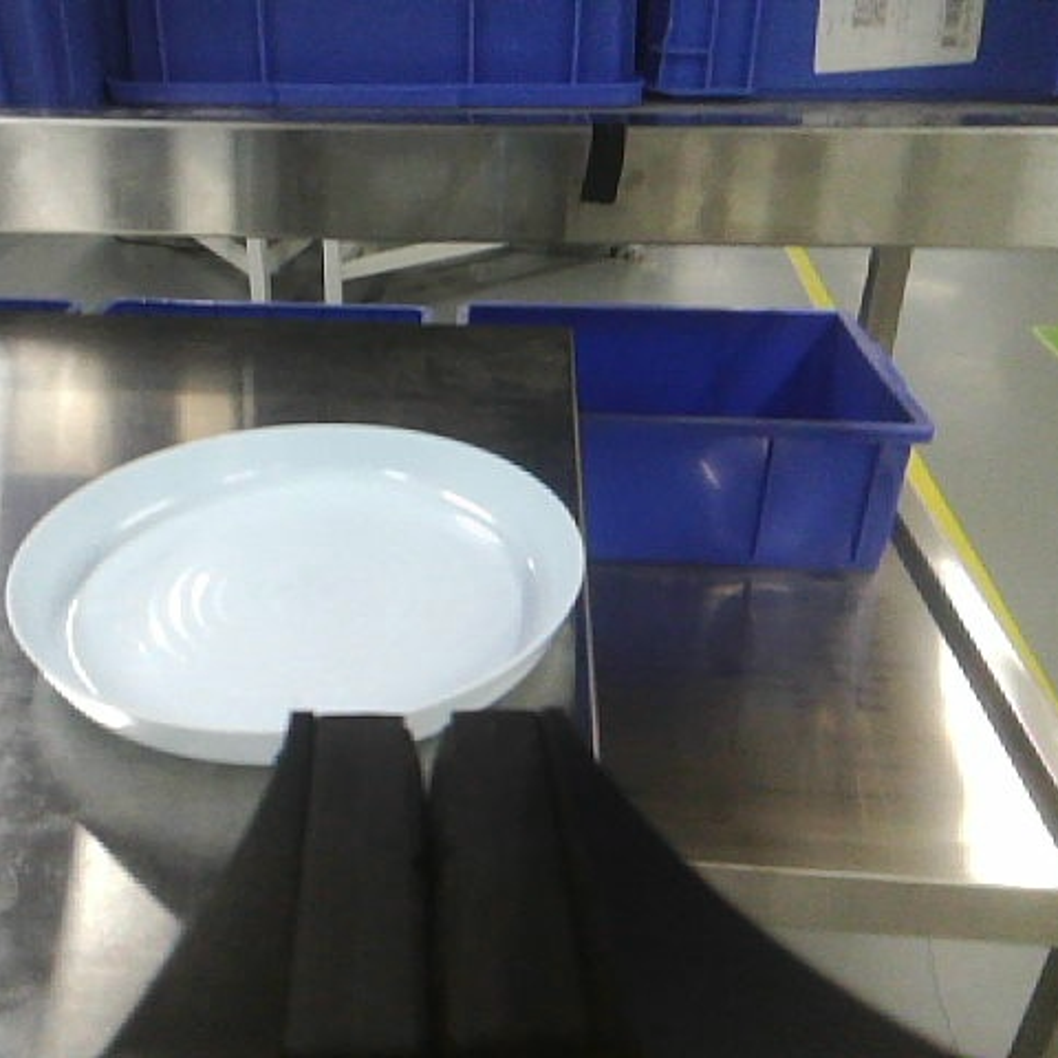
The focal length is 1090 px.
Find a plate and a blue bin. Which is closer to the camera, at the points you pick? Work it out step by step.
Plate: pixel (247, 578), depth ≈ 37.3 cm
Blue bin: pixel (702, 45), depth ≈ 69.7 cm
Depths: 37.3 < 69.7
Closer: plate
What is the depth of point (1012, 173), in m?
0.53
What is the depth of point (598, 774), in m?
0.10
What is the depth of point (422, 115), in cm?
57.5
